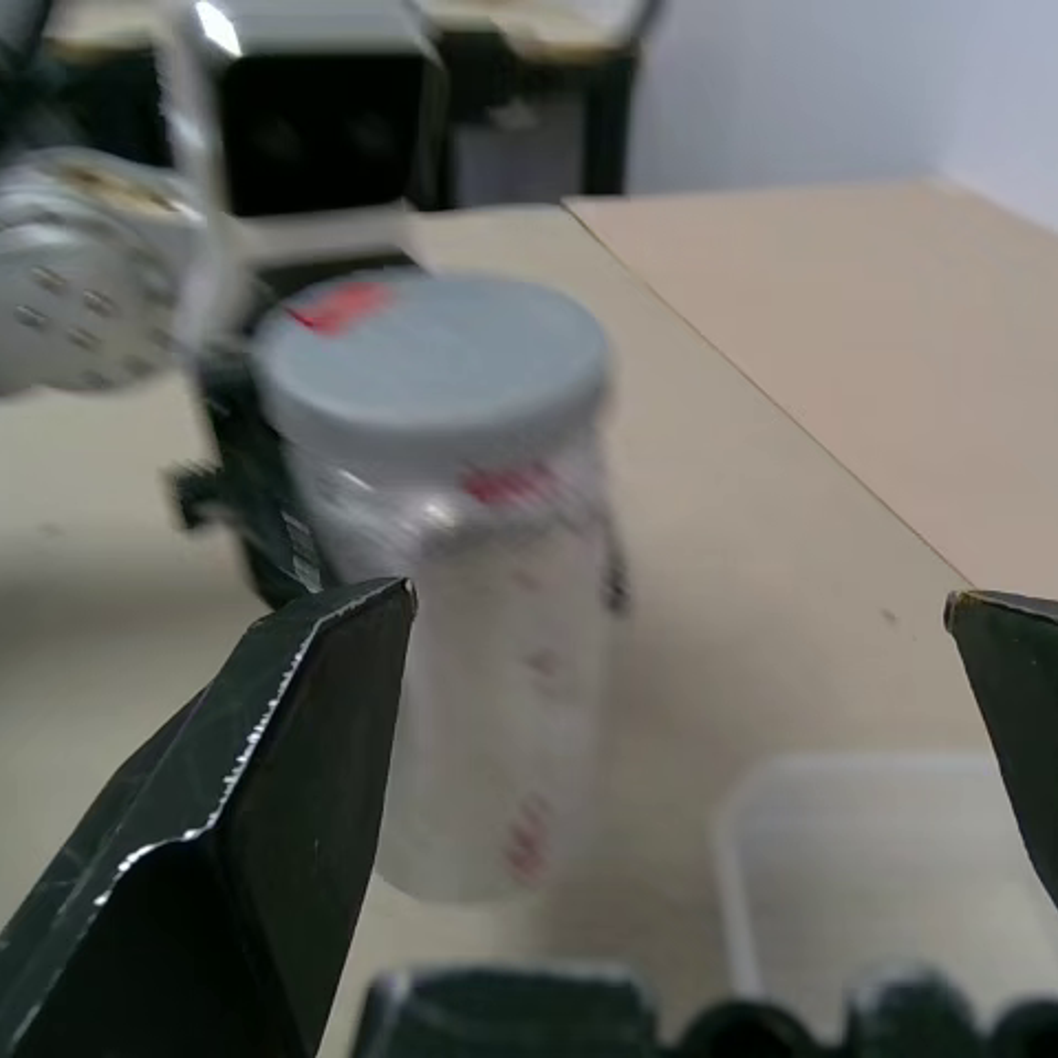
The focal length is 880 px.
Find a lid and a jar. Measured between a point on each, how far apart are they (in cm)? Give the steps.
Lid: pixel (389, 369), depth ≈ 12.2 cm
Jar: pixel (433, 406), depth ≈ 11.5 cm
Difference across the image ≈ 1.0 cm
Depth difference = 12.2 - 11.5 = 0.7 cm
Distance = √(difference across the image² + depth difference²) = √(1.0² + 0.7²) = 1.2 cm
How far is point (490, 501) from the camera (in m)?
0.121
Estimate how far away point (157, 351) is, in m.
0.236
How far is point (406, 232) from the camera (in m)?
0.185
